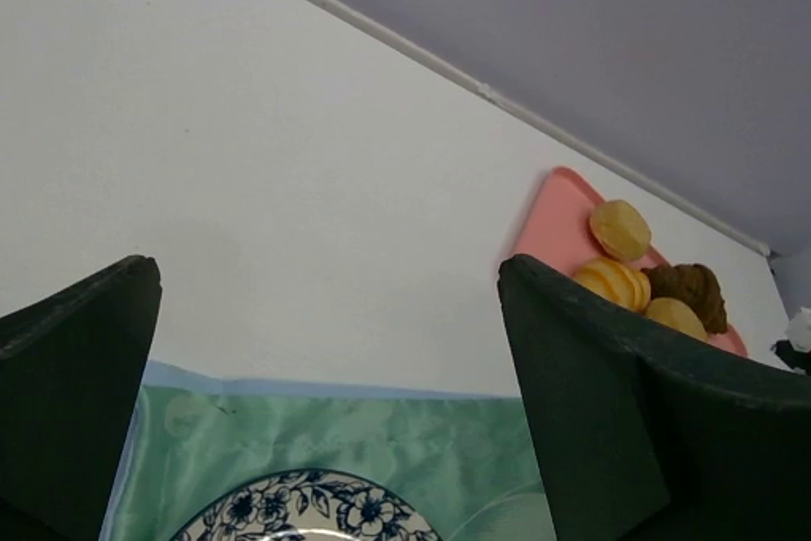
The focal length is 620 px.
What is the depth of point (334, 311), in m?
0.425
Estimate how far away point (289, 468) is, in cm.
34.2
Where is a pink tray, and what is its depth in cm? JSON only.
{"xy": [556, 235], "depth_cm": 61.2}
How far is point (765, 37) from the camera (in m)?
0.619
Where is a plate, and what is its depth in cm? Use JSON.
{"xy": [302, 521], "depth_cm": 33.0}
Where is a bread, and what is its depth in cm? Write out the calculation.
Location: (619, 227)
Opposite edges: (597, 207), (644, 254)
Apparent size = sqrt((644 - 597)^2 + (254 - 207)^2) = 66 px
True size ≈ 6.5 cm
Depth = focal length * true size / apparent size = 620 * 6.5 / 66 = 61.1 cm
